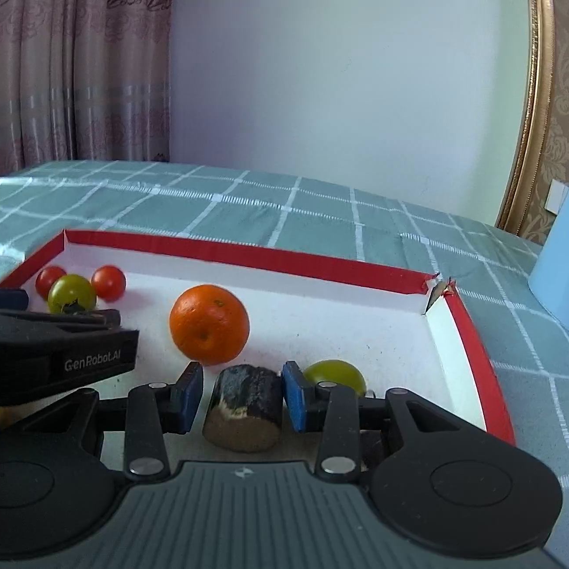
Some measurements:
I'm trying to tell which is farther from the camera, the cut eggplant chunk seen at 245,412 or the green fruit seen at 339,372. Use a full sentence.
Between the cut eggplant chunk seen at 245,412 and the green fruit seen at 339,372, the greater distance from the camera belongs to the green fruit.

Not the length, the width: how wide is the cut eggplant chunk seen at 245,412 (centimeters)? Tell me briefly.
The cut eggplant chunk seen at 245,412 measures 2.8 cm across.

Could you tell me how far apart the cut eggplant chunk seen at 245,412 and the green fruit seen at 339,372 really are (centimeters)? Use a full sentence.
The cut eggplant chunk seen at 245,412 and the green fruit seen at 339,372 sit about 5.8 cm from each other.

